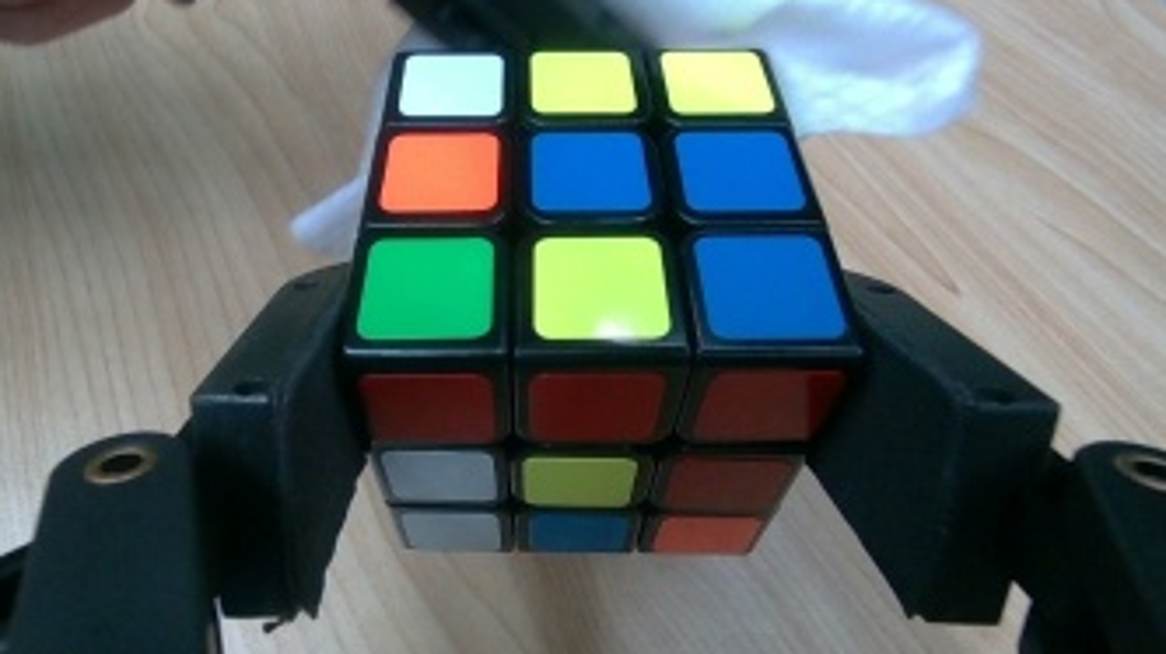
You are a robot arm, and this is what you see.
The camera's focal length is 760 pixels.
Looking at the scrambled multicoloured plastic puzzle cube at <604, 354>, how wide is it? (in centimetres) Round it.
5
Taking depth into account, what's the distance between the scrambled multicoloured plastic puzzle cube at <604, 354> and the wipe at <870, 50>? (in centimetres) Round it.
7
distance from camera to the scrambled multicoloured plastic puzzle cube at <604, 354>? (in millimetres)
71
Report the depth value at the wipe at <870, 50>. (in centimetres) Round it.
11
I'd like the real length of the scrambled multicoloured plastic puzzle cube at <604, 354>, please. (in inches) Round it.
3
